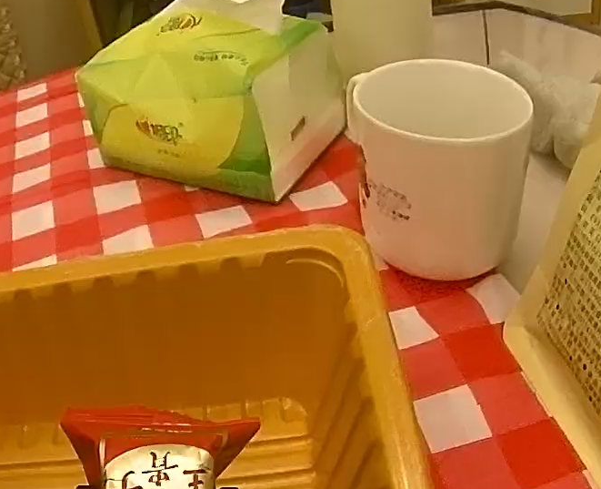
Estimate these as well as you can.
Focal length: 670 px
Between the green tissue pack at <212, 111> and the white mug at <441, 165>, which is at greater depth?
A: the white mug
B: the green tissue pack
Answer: B
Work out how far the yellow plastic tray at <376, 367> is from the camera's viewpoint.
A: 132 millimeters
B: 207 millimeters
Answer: B
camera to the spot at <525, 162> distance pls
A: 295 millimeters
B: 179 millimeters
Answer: A
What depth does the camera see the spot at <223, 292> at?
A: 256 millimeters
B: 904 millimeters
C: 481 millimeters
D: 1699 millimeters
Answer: A
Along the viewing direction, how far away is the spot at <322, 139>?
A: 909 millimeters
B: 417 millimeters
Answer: B
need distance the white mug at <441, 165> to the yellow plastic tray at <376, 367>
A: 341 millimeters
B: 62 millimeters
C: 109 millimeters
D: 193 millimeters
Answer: C
